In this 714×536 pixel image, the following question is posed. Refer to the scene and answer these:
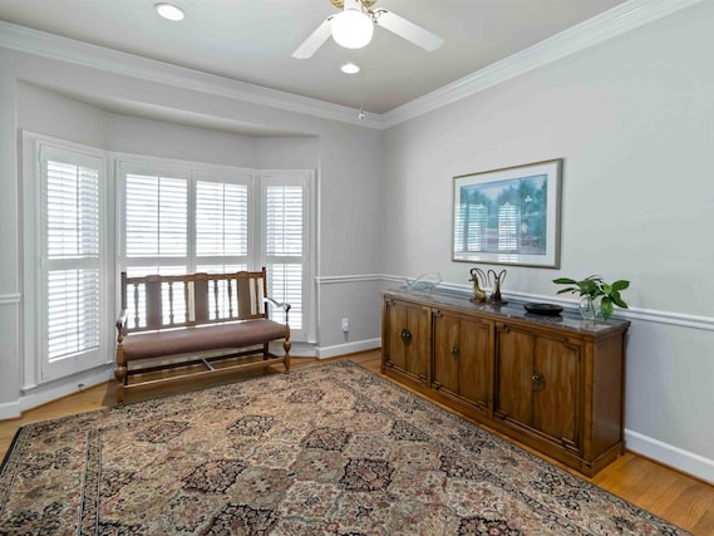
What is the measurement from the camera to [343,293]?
474 centimetres

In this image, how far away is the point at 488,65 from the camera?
334cm

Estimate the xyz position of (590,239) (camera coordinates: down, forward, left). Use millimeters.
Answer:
(-206, 2732, -1662)

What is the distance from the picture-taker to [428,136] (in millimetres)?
4173

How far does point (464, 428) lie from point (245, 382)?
80.8 inches

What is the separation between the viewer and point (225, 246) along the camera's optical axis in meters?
4.47

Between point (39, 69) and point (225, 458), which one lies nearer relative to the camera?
point (225, 458)

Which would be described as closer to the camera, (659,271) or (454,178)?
(659,271)

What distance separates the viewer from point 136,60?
11.2ft

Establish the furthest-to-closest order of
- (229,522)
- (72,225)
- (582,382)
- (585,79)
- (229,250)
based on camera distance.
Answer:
(229,250), (72,225), (585,79), (582,382), (229,522)

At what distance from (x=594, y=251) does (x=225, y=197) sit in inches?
144

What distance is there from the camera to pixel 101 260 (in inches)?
149

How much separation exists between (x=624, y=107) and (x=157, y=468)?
3.67 meters

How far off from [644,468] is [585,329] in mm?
942

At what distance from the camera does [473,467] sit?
7.51 ft

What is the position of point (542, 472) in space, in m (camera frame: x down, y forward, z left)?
(1.19, 2.24, -1.08)

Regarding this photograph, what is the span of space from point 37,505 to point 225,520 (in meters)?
0.97

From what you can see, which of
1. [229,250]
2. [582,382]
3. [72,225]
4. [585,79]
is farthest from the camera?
[229,250]

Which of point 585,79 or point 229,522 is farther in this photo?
point 585,79

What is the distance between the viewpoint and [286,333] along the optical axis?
13.1 ft

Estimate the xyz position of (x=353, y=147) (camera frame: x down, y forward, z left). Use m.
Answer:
(-1.44, 4.69, 0.04)

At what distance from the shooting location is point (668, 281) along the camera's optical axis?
7.65ft

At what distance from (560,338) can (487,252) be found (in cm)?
126
